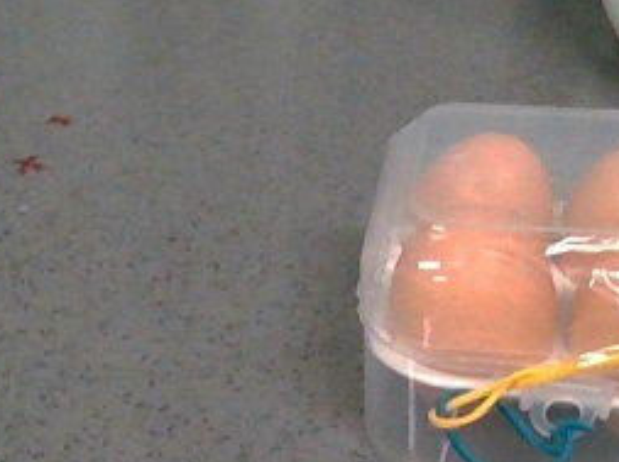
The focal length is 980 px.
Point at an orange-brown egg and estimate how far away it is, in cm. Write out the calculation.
Location: (473, 299)
Endpoints: (391, 294), (557, 305)
Apparent size = √((557 - 391)² + (305 - 294)²) = 166 px
Physical size ≈ 4.0 cm
Distance from the camera = focal length × physical size / apparent size = 980 × 4.0 / 166 = 23.6 cm
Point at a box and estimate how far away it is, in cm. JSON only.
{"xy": [571, 255], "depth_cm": 23.7}
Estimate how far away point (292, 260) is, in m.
0.332
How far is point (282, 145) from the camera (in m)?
0.413
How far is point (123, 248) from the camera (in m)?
0.335
